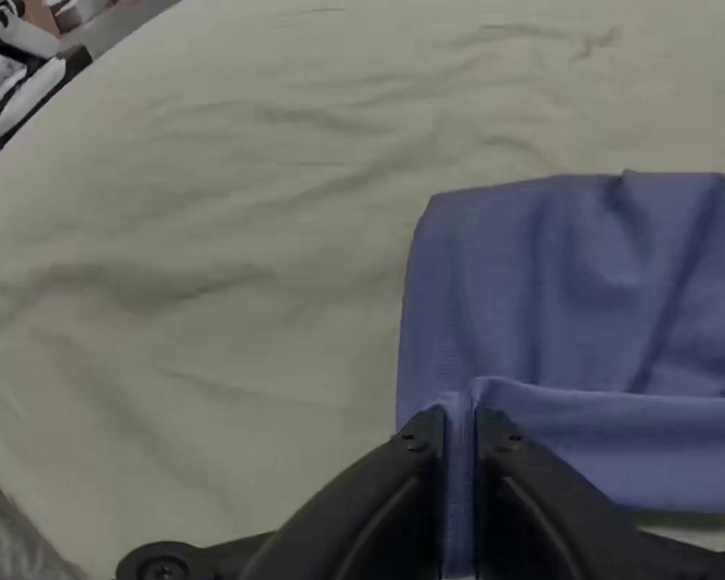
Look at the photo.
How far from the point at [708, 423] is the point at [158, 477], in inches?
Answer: Around 9.6 in.
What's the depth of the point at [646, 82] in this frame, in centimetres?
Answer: Estimated at 26.0 cm.
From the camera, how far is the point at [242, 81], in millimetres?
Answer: 381 mm, roughly.
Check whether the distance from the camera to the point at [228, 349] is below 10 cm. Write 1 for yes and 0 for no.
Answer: 0
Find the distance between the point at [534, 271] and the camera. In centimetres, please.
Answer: 17.8 cm.
